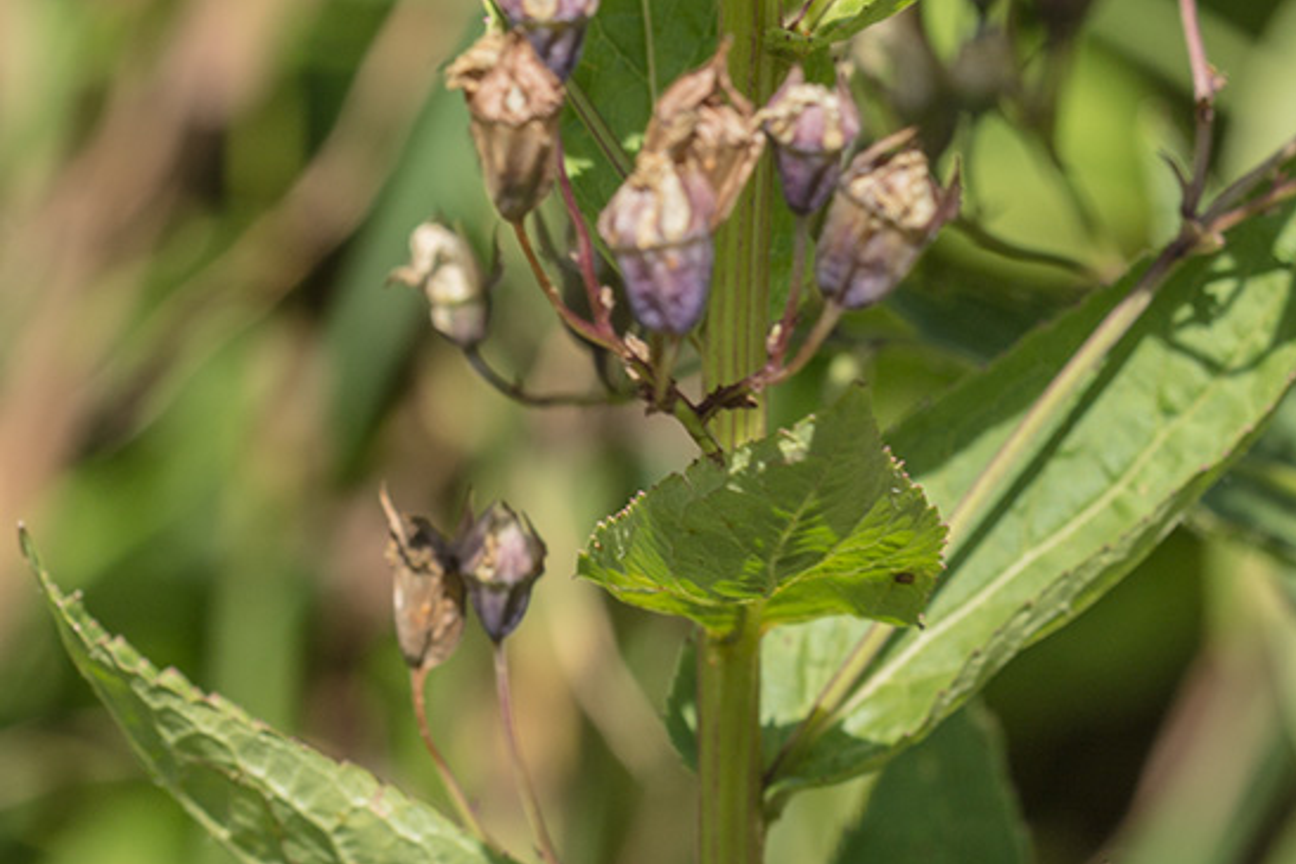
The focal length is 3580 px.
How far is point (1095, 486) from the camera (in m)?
0.259
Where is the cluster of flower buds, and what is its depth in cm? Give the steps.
Pixel: (458, 578)
Edges: (396, 619), (534, 531)
Span in the image = √((534 - 396)² + (619 - 531)²) = 164 px
Actual span ≈ 1.2 cm
Distance = focal length × actual span / span in the image = 3580 × 1.2 / 164 = 26.2 cm
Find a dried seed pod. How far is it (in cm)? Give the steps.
Pixel: (510, 117)
Edges: (496, 31), (527, 216)
Span in the image = √((527 - 496)² + (216 - 31)²) = 188 px
Actual span ≈ 1.2 cm
Distance = focal length × actual span / span in the image = 3580 × 1.2 / 188 = 22.9 cm
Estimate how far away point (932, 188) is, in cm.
23.5
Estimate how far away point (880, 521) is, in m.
0.223
